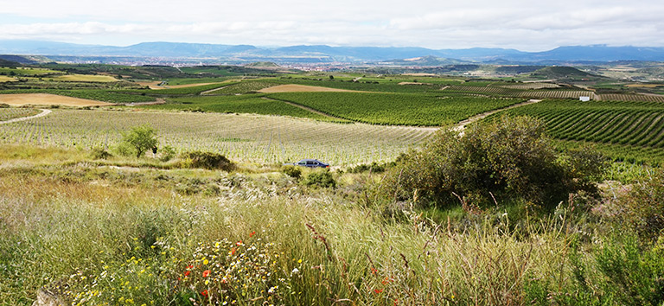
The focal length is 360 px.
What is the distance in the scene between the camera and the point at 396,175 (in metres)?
10.8

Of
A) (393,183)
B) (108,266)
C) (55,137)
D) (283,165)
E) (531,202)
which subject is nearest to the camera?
(108,266)

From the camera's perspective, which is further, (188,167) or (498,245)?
(188,167)

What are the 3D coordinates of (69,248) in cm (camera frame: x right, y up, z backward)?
(-299, -109, -409)

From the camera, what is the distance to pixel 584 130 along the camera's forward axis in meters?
53.1

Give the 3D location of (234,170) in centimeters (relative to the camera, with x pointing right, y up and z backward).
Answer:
(-670, -122, -2473)

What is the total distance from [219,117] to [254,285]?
256 feet

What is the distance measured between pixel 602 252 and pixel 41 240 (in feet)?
20.8

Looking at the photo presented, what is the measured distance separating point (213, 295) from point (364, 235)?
1.83 meters

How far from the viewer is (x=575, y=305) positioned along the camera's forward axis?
2.64 m

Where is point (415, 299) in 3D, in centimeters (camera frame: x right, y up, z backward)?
(67, -118, -289)

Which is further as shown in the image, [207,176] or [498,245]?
[207,176]

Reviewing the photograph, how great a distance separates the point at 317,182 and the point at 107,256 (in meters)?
14.2

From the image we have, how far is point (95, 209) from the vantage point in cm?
580

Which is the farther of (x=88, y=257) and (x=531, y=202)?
(x=531, y=202)

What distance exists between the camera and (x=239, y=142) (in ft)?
164

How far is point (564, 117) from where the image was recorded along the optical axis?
63.5 metres

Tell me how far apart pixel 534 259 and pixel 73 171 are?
64.1ft

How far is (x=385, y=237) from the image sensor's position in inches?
166

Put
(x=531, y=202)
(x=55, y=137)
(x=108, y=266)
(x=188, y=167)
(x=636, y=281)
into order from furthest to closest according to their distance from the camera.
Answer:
(x=55, y=137)
(x=188, y=167)
(x=531, y=202)
(x=108, y=266)
(x=636, y=281)

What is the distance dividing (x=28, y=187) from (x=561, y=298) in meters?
10.7

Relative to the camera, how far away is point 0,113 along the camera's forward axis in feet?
220

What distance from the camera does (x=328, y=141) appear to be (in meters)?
51.6
